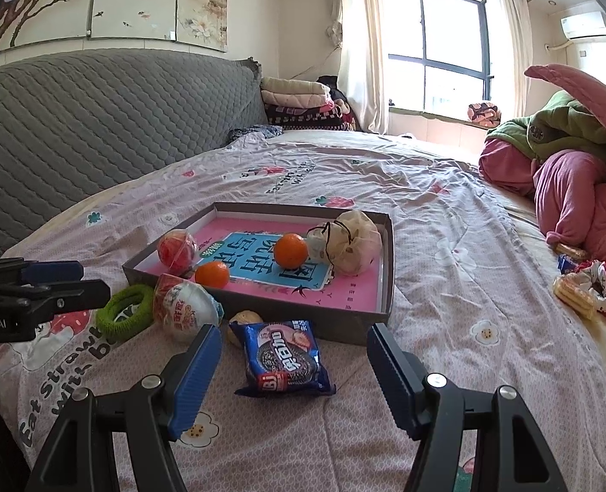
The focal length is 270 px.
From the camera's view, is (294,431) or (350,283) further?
(350,283)

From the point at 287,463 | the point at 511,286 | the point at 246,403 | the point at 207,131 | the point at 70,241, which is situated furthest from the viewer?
the point at 207,131

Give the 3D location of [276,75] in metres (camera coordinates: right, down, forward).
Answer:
(-0.269, -1.830, 2.402)

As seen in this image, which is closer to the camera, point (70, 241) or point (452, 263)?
point (452, 263)

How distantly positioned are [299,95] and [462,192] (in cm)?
159.4

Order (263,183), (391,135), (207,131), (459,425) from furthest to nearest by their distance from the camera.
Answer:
(391,135) > (207,131) > (263,183) > (459,425)

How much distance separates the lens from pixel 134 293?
24.8 centimetres

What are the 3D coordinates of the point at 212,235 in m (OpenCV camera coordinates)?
(-0.142, -0.017, 0.400)

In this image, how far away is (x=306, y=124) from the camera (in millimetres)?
1862

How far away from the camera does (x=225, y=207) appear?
0.455 m

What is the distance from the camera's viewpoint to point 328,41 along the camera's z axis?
216.6 centimetres

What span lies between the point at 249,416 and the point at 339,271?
0.603 ft

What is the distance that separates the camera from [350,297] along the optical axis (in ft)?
0.844

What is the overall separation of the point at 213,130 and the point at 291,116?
31.73 inches

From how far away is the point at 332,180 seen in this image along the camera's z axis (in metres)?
0.623

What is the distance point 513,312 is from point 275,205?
1.247ft

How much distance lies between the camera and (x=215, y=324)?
0.200 m

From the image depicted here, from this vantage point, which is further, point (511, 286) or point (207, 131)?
point (207, 131)

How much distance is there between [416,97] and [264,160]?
3.007m

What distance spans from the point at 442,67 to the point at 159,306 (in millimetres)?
3795

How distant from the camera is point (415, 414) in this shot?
61mm

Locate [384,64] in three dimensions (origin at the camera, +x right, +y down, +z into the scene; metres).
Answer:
(0.828, -1.832, 2.102)

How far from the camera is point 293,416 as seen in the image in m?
0.153
